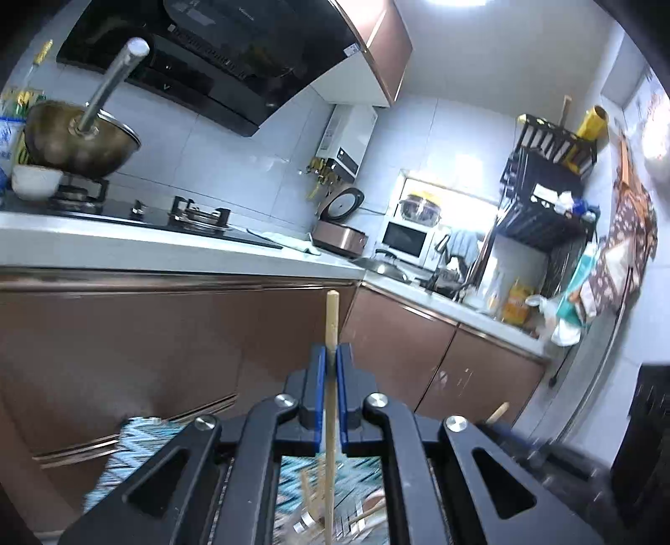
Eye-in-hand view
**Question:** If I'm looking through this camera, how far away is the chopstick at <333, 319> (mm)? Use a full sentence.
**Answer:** The estimated depth of the chopstick at <333, 319> from the camera is 133 mm.

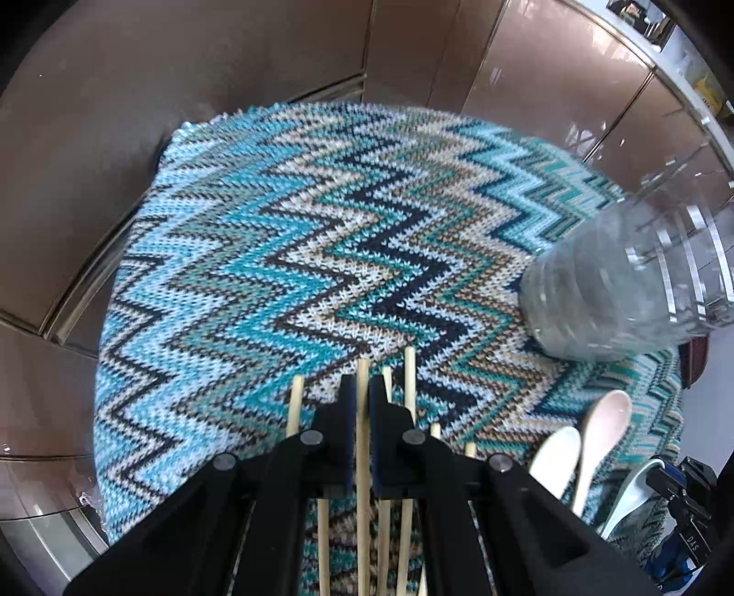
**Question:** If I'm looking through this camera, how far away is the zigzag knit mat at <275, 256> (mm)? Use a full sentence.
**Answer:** The estimated depth of the zigzag knit mat at <275, 256> from the camera is 161 mm.

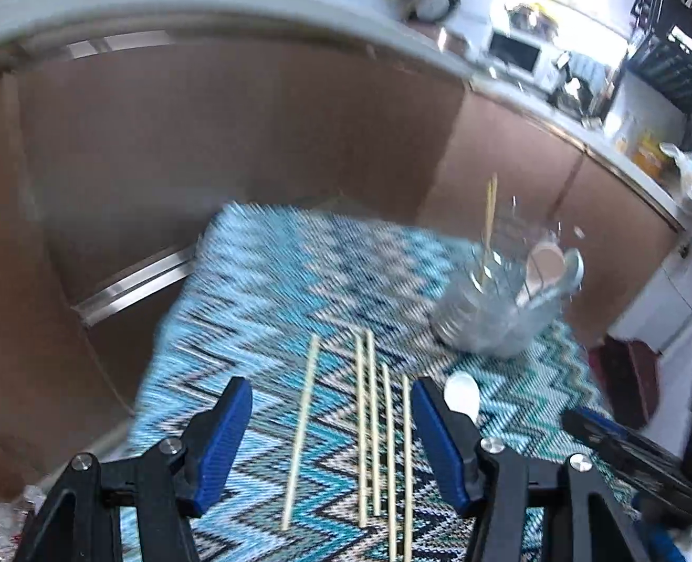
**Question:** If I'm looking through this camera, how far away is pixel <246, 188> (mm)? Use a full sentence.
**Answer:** The estimated depth of pixel <246, 188> from the camera is 471 mm.

